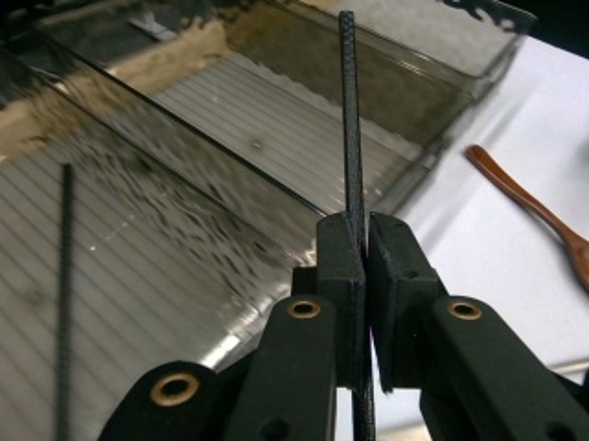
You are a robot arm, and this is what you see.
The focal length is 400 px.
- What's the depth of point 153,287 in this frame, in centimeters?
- 23.9 centimeters
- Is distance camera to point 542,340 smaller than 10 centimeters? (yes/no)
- no
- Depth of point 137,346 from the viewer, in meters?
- 0.218 meters
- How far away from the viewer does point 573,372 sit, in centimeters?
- 21.4 centimeters
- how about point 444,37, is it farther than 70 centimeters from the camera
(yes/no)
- no
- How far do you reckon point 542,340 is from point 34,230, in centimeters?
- 32.1 centimeters
